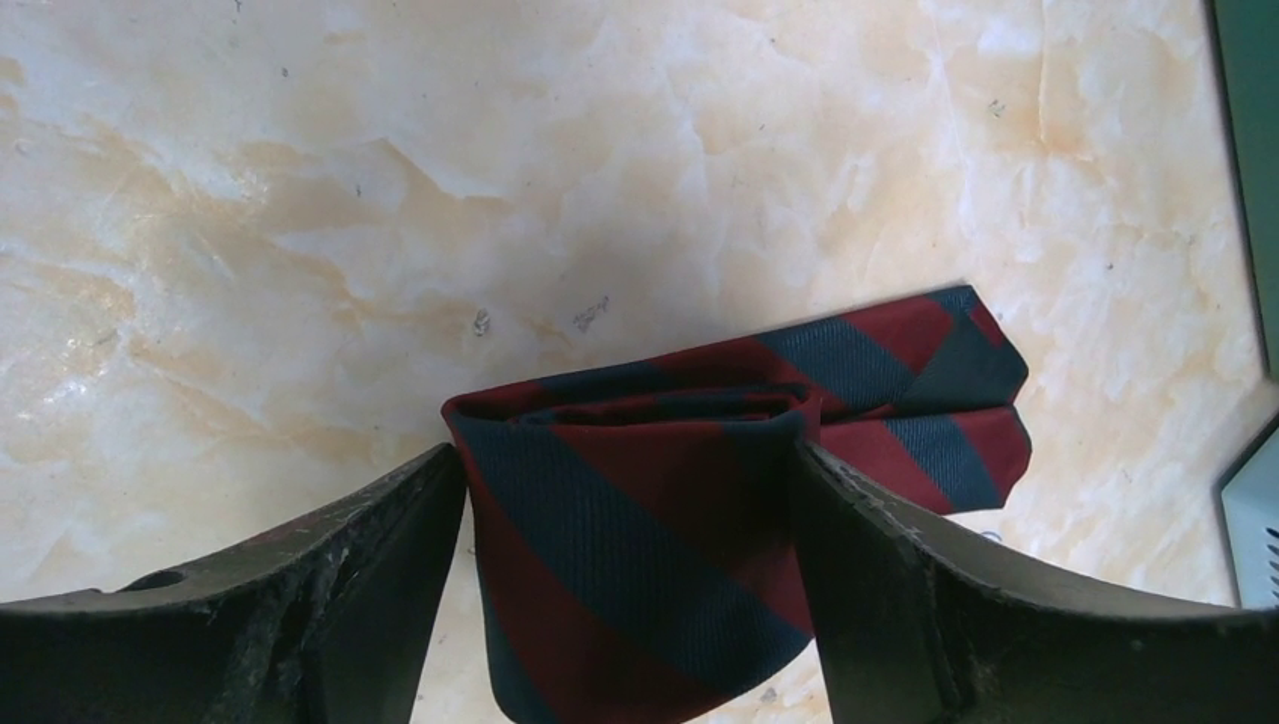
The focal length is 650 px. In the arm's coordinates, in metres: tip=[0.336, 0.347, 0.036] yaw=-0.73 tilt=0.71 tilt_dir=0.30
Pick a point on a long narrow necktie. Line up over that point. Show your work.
Long narrow necktie: at (628, 456)
Going straight down, the gripper lands at: (622, 456)
Offset right in the image ≈ -0.005 m
Offset up in the image ≈ 0.007 m
Image right, in the arm's axes = (cos(yaw), sin(yaw)) = (cos(-0.73), sin(-0.73)) = (0.745, -0.667)
Image up, in the arm's axes = (-sin(yaw), cos(yaw)) = (0.667, 0.745)
Move = offset right * image right + offset up * image up = -0.005 * (0.745, -0.667) + 0.007 * (0.667, 0.745) = (0.001, 0.009) m
Goal = tip + move = (0.336, 0.347) + (0.001, 0.009) = (0.337, 0.356) m
Length of the move = sqrt(0.001^2 + 0.009^2) = 0.009 m
Lined up before the move (within 0.02 m)? 0.009 < 0.02, so yes
